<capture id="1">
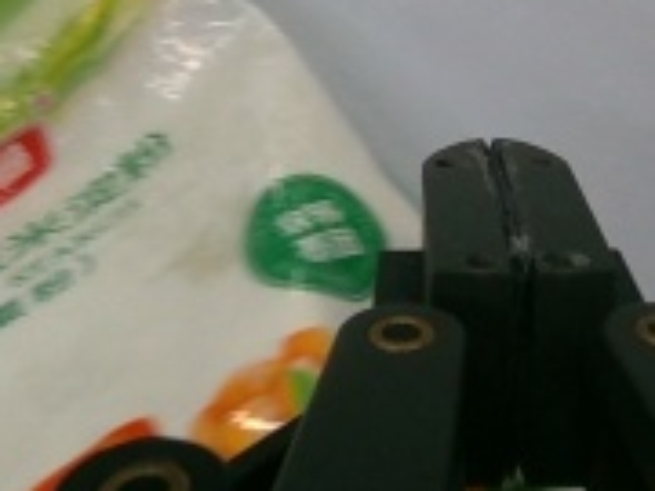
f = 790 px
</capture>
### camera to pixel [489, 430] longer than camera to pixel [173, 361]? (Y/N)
N

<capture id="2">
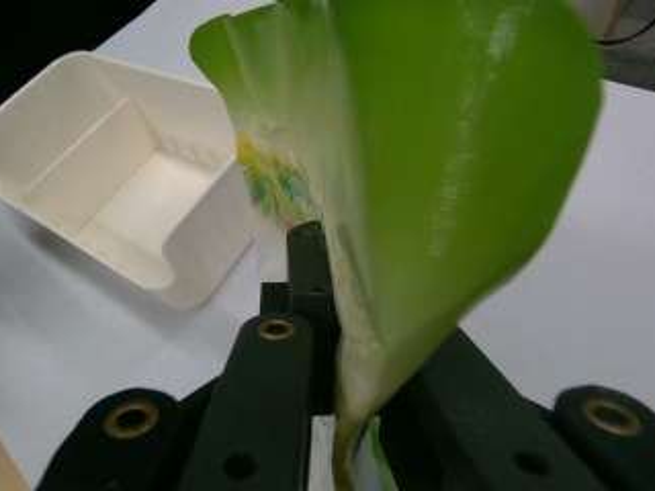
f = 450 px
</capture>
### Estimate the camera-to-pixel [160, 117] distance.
0.39 metres from the camera.

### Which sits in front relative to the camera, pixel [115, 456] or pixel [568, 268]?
Pixel [115, 456], it seems.

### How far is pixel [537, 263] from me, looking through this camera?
Looks like 0.30 metres.

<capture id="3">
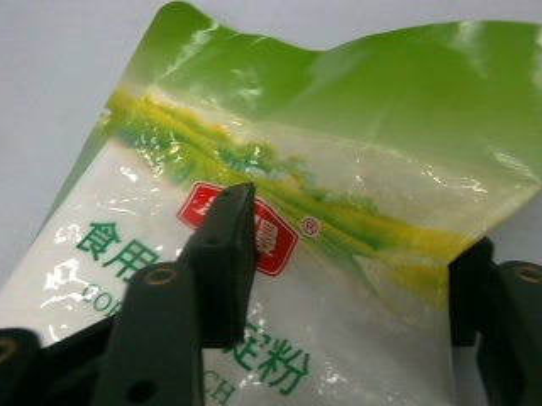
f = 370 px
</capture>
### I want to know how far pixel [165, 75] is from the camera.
Estimated at 0.15 metres.

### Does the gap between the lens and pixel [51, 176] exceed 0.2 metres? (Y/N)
N

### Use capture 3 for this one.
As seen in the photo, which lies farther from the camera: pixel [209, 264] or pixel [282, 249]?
It would be pixel [282, 249].

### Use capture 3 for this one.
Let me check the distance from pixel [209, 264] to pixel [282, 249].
That's roughly 0.03 metres.

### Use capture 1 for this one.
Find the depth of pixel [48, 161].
Approximately 0.19 metres.

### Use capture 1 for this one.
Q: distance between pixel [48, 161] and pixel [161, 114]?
Approximately 0.03 metres.

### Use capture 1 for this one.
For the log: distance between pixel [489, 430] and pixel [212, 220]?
approx 0.10 metres

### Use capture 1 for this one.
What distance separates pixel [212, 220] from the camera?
Its depth is about 0.17 metres.

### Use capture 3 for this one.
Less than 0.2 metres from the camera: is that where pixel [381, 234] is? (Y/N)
Y

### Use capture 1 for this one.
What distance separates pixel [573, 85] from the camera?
0.17 metres.

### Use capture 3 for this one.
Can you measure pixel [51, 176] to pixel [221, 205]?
It's about 0.12 metres.

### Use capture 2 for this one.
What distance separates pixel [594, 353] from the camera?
About 0.27 metres.

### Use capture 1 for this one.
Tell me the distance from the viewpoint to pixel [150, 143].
I'd estimate 0.18 metres.

